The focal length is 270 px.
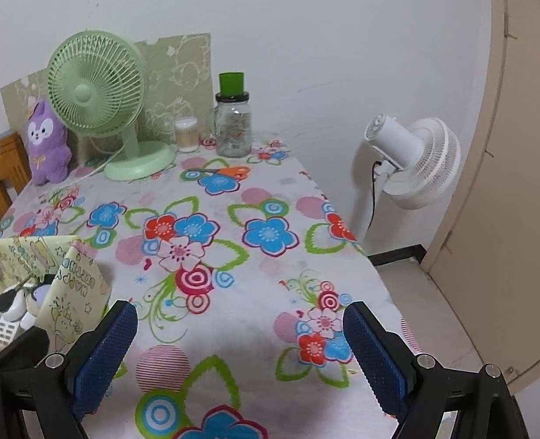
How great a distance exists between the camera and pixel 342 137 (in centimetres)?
79.1

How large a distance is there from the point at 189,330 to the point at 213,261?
0.105 meters

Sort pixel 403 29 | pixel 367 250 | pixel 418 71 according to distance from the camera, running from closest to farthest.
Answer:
1. pixel 403 29
2. pixel 418 71
3. pixel 367 250

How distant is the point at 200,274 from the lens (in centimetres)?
32.8

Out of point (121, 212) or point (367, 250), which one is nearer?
point (121, 212)

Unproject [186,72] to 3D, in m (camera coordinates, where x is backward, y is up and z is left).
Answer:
(-0.567, 0.362, 0.192)

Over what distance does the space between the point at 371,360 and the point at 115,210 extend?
1.524 feet

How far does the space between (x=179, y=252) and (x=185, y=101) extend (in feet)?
1.442

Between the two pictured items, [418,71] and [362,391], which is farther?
[418,71]

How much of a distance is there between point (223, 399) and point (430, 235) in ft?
4.604

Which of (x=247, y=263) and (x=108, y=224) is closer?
(x=247, y=263)

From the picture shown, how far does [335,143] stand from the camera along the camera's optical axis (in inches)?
31.46

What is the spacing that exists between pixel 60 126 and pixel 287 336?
25.76 inches

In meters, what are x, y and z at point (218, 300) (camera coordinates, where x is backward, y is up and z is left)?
(-0.298, -0.093, 0.058)

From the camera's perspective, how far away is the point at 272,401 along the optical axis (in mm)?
210

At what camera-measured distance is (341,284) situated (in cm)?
32.6

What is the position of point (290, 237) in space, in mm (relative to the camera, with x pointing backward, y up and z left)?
(-391, -26, -30)

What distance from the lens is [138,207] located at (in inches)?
17.11

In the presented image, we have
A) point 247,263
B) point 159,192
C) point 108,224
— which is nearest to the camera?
point 247,263

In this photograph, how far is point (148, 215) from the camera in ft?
1.374

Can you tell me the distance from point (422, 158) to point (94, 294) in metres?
0.762

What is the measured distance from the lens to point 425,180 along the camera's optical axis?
1.973ft

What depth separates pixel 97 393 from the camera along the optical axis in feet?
0.202
